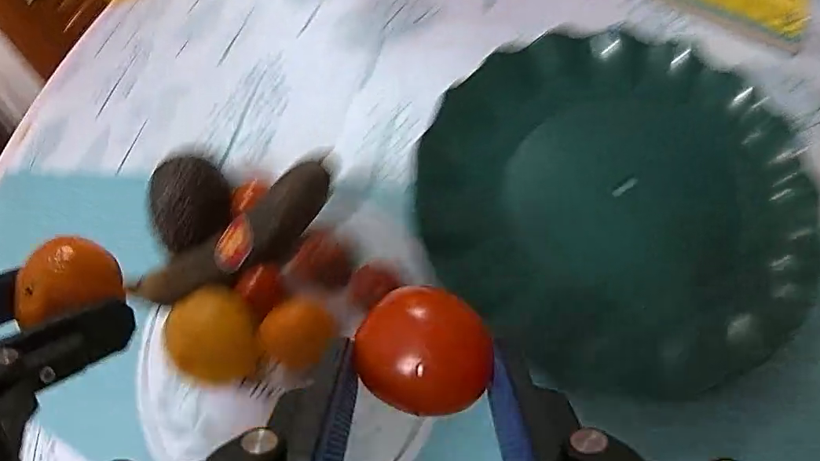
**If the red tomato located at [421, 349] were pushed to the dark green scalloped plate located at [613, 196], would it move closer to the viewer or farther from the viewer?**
Farther.

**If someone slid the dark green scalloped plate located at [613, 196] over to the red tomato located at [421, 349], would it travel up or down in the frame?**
Down.

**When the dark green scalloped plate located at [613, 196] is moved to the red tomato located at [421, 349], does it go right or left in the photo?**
Left.

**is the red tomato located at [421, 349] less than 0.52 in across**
No.

